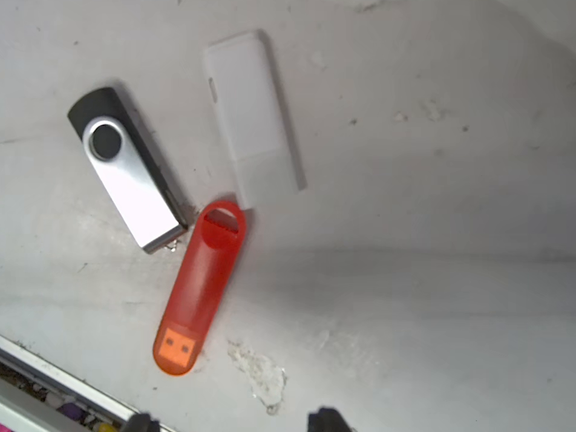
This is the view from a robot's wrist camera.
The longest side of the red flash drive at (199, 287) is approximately 2.5 inches.
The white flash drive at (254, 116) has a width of 0.9 inches.
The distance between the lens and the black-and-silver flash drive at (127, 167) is 5.5 inches.
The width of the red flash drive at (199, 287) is 0.7 inches.
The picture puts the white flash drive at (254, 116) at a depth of 5.2 inches.
